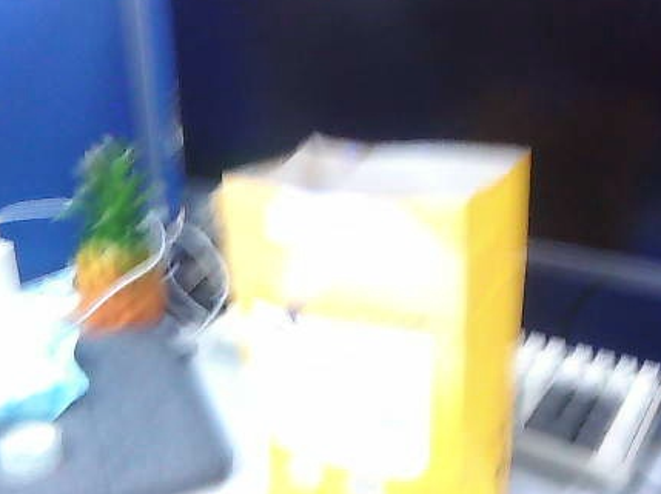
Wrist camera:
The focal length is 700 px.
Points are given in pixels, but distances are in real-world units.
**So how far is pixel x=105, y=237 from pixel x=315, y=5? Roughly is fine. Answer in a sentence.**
I get 34 cm.

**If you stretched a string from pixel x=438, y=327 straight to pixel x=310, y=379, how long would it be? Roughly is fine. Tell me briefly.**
Best guess: 9 cm.

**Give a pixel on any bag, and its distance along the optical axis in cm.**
x=392, y=365, 38 cm

